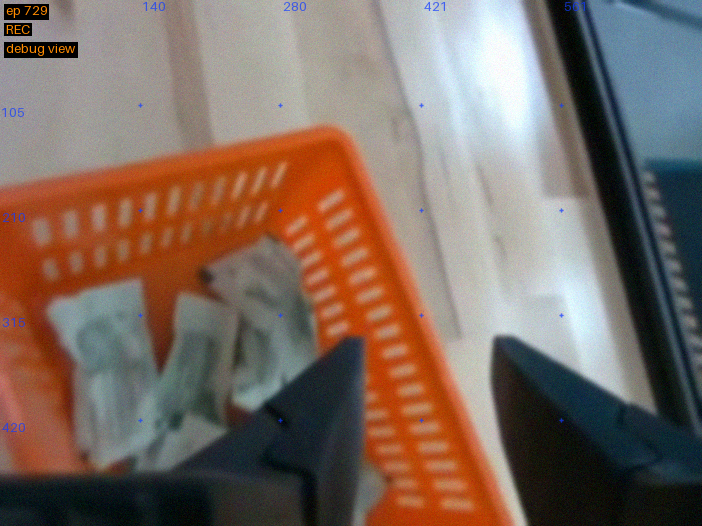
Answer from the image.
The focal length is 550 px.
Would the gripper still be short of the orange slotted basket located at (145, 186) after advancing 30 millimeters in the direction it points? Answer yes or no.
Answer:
Yes.
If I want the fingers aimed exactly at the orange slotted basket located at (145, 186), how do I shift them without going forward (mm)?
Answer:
76 millimeters left, then 26 millimeters up.
